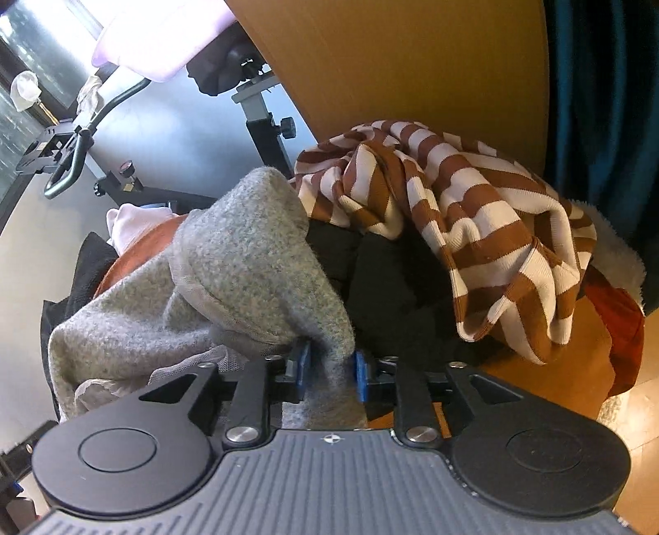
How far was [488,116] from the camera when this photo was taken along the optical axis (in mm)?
280

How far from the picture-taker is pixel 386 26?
201mm

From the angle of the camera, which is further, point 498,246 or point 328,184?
point 328,184

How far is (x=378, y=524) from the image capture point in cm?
3.5

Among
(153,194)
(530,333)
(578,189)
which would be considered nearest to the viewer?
(530,333)

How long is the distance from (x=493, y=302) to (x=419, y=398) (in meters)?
0.12

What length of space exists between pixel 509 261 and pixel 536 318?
3.8 centimetres

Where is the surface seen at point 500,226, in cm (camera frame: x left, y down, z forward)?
(-9.8, -2.9, 15.9)

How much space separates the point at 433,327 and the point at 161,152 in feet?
4.19

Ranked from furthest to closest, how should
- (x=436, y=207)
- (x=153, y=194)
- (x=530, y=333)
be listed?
(x=153, y=194), (x=436, y=207), (x=530, y=333)

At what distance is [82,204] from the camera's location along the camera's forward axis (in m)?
1.03

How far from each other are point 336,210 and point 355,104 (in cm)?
13.6

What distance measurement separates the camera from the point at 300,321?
0.399 ft

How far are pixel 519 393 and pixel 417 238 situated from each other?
0.527ft

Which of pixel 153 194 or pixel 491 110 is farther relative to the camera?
pixel 153 194

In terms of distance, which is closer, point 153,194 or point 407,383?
point 407,383

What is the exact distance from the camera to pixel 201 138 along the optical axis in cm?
100.2

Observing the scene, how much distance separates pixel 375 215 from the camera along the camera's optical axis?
0.734 ft

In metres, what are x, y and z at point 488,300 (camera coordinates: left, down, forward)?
(-0.094, 0.014, 0.169)

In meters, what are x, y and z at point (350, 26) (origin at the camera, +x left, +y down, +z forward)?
(-0.015, -0.222, 0.205)

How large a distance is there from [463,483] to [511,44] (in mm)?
334

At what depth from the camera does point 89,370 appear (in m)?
0.13

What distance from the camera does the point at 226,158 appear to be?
1092 mm
